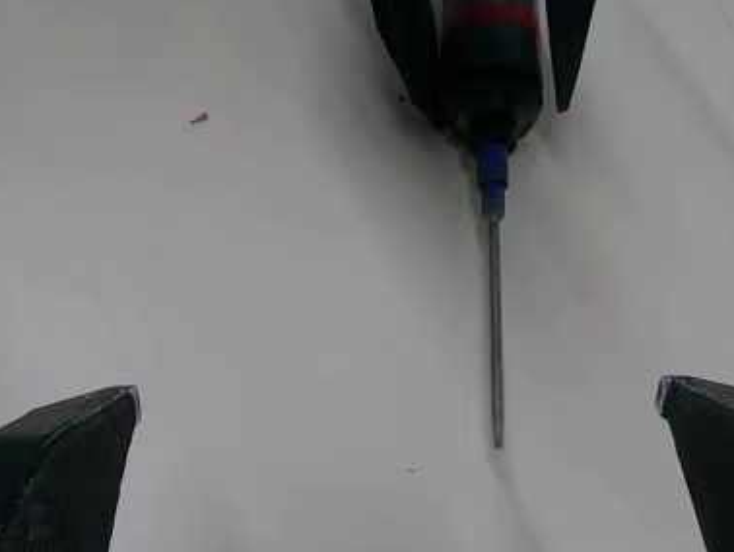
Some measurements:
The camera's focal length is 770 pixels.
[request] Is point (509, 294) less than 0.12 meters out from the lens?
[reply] No
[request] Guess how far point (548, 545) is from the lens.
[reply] ~0.209 meters
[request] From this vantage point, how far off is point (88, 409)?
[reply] ~0.085 meters
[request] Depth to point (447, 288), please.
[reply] ~0.245 meters
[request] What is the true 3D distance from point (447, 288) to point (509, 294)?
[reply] ~0.021 meters
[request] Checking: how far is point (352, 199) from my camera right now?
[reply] ~0.253 meters
